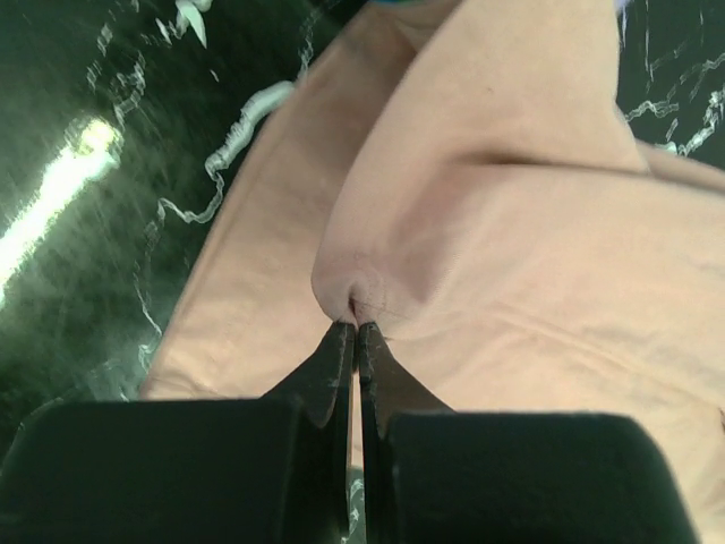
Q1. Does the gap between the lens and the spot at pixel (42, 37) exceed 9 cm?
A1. yes

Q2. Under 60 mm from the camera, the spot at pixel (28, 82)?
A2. no

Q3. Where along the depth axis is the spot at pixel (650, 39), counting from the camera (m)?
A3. 0.225

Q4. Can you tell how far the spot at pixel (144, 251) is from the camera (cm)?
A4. 17.2

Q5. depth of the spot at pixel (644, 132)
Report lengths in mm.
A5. 242

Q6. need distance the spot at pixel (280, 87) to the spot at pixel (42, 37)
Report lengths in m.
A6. 0.078

